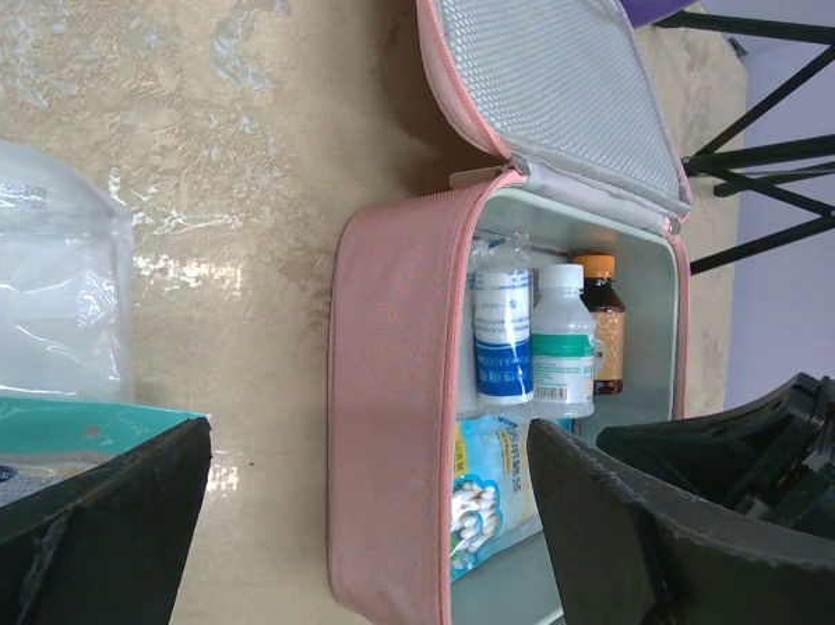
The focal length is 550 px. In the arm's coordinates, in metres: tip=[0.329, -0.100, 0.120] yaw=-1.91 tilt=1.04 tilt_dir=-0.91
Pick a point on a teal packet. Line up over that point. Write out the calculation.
Teal packet: at (7, 447)
Spot straight below the gripper: (199, 390)
Error right in the picture ≈ -0.069 m
Error up in the picture ≈ -0.009 m
Picture right, in the arm's axes = (cos(yaw), sin(yaw)) = (cos(-1.91), sin(-1.91)) = (-0.333, -0.943)
Picture up, in the arm's axes = (-sin(yaw), cos(yaw)) = (0.943, -0.333)
Move = error right × picture right + error up × picture up = -0.069 × (-0.333, -0.943) + (-0.009) × (0.943, -0.333) = (0.014, 0.068) m
Goal = tip + move = (0.329, -0.100) + (0.014, 0.068) = (0.343, -0.032) m
Length of the move = √(0.014² + 0.068²) = 0.069 m
Lined up before moving (within 0.02 m)? 0.069 ≥ 0.02, so no
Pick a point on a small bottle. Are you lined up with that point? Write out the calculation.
Small bottle: at (603, 303)
Spot straight below the gripper: (199, 390)
Error right in the picture ≈ 0.278 m
Error up in the picture ≈ 0.043 m
Picture right, in the arm's axes = (cos(yaw), sin(yaw)) = (cos(-1.91), sin(-1.91)) = (-0.333, -0.943)
Picture up, in the arm's axes = (-sin(yaw), cos(yaw)) = (0.943, -0.333)
Move = error right × picture right + error up × picture up = 0.278 × (-0.333, -0.943) + 0.043 × (0.943, -0.333) = (-0.052, -0.276) m
Goal = tip + move = (0.329, -0.100) + (-0.052, -0.276) = (0.277, -0.376) m
Length of the move = √((-0.052)² + (-0.276)²) = 0.281 m
Lined up (within 0.02 m)? 0.281 ≥ 0.02, so no
